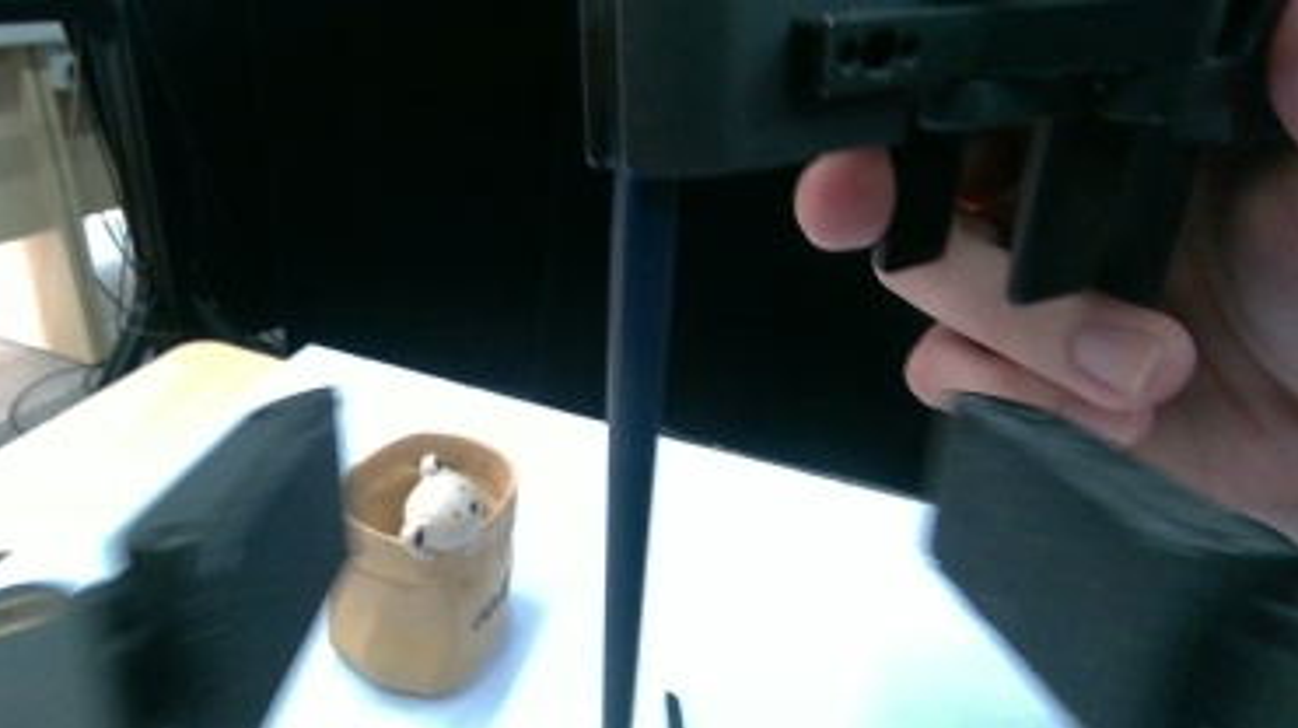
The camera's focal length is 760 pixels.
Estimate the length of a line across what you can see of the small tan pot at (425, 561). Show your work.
True size: about 10.9 cm
Edge pixels: (407, 695), (439, 435)
Apparent size = sqrt((439 - 407)^2 + (695 - 435)^2) = 262 px
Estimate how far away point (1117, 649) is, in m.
0.068
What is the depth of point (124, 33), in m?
1.179
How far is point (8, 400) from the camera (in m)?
1.658
